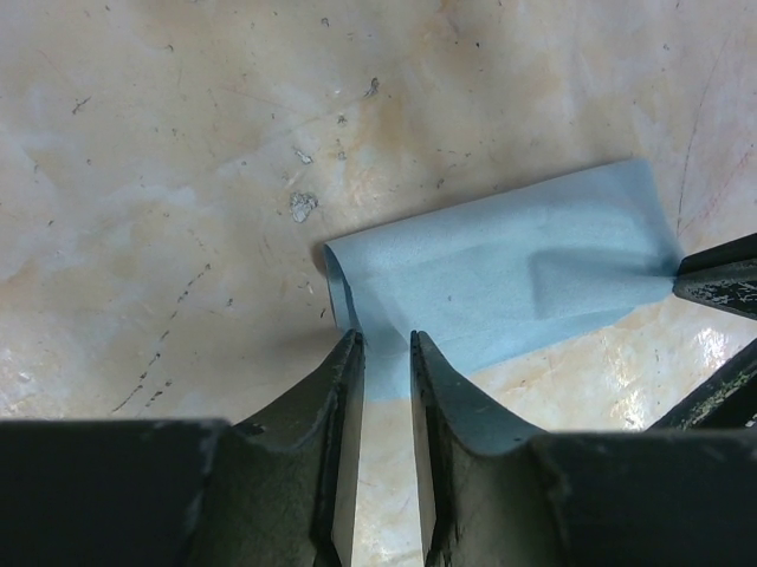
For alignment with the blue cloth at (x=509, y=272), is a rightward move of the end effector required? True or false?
True.

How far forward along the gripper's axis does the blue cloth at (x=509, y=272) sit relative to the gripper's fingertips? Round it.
1 in.

